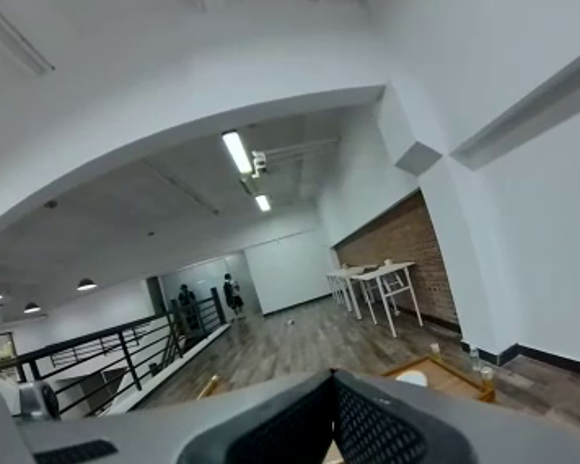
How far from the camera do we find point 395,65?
151.9 cm

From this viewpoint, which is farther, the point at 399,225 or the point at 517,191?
the point at 399,225

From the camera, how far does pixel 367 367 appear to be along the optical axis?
6.452 ft

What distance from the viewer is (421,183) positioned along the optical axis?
1740 mm

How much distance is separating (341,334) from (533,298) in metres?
2.556

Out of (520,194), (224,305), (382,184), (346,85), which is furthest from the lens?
(224,305)

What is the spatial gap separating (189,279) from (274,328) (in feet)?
7.932

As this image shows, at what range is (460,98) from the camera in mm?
1128

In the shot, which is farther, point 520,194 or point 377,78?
point 377,78

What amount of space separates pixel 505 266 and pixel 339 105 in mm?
1648

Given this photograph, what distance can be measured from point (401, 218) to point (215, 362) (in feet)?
11.583

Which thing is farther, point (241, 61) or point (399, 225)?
point (399, 225)

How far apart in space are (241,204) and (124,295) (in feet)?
11.653

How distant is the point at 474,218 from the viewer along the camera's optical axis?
4.271ft

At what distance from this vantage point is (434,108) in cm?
137.5

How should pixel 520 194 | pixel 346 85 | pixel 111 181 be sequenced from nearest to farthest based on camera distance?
pixel 520 194 < pixel 346 85 < pixel 111 181

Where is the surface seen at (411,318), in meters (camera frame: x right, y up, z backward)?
(1.548, -1.115, -2.807)

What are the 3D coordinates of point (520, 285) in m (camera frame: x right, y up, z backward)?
(1.423, -0.315, -1.109)

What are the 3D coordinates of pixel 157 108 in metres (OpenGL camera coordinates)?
(-0.926, 0.849, -1.568)

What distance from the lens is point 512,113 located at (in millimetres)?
859

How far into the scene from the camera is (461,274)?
57.42 inches

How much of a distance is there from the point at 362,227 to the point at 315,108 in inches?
94.82

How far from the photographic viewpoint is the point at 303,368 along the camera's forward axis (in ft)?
8.045
